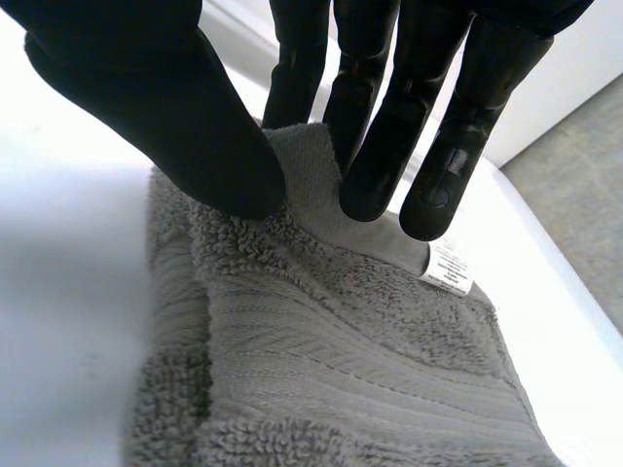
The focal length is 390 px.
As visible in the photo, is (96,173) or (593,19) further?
(593,19)

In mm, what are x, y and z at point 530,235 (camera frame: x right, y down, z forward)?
(355, 9, 610)

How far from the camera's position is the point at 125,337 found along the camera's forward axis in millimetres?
130

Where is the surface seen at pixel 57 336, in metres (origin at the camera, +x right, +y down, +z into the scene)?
(-0.079, 0.033, 0.120)

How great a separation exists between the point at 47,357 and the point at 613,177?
0.856 meters

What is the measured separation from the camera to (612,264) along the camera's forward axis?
635mm

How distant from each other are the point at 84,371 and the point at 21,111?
11.9 cm

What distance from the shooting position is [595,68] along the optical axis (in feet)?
2.329

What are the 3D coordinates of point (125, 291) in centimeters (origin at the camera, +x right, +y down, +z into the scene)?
(-6.7, 2.2, 13.9)

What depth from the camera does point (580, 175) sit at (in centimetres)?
72.9

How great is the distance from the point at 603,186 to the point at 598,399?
1.618 feet

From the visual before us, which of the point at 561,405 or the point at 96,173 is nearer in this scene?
the point at 96,173

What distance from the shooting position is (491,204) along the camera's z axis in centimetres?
56.2

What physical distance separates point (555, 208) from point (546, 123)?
186 mm

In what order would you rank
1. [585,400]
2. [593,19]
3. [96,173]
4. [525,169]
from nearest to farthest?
[96,173] → [585,400] → [593,19] → [525,169]

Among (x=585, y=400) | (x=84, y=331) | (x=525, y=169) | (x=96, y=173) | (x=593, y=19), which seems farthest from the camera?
(x=525, y=169)

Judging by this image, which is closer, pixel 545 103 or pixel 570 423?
pixel 570 423

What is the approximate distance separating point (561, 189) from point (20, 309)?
2.851ft

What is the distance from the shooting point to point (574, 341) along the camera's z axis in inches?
16.43

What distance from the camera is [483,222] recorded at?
18.80 inches

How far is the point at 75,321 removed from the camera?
12.5 centimetres

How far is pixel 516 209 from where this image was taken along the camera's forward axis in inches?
26.46

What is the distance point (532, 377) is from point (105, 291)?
309 mm
